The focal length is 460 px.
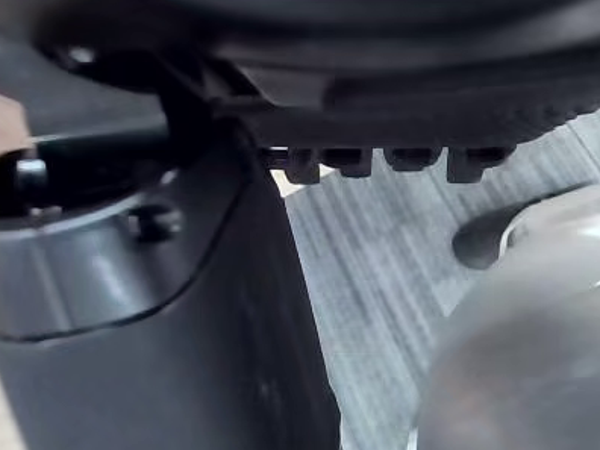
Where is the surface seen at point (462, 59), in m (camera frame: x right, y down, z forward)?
(0.018, -0.018, 0.050)

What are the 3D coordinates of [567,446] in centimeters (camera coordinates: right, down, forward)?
(7.3, 6.1, 11.5)

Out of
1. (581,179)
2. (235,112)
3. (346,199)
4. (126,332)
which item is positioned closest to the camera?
(126,332)

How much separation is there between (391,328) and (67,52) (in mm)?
554

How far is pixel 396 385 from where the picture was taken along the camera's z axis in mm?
542

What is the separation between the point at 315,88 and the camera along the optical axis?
0.06 m

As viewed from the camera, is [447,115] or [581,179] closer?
[447,115]

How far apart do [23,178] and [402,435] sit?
0.56m

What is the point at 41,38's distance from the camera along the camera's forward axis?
0.05 m

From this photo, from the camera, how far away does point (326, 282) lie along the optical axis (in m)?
0.62

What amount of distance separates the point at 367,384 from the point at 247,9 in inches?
22.16

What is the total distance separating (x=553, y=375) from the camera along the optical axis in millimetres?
145

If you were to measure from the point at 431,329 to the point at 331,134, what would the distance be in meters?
0.52

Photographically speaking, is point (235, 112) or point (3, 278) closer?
point (3, 278)

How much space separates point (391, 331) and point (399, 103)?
53.5 cm

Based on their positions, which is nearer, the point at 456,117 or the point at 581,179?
the point at 456,117

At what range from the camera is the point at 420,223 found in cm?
59.0

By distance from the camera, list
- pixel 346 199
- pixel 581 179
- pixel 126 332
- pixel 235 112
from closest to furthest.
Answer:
1. pixel 126 332
2. pixel 235 112
3. pixel 581 179
4. pixel 346 199

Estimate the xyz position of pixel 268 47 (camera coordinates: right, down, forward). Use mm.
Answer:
(-3, -18, 49)

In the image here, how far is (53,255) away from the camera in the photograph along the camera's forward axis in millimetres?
40

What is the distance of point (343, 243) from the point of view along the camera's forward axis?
624mm

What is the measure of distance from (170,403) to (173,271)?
0.01 meters

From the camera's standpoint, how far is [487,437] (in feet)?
0.44
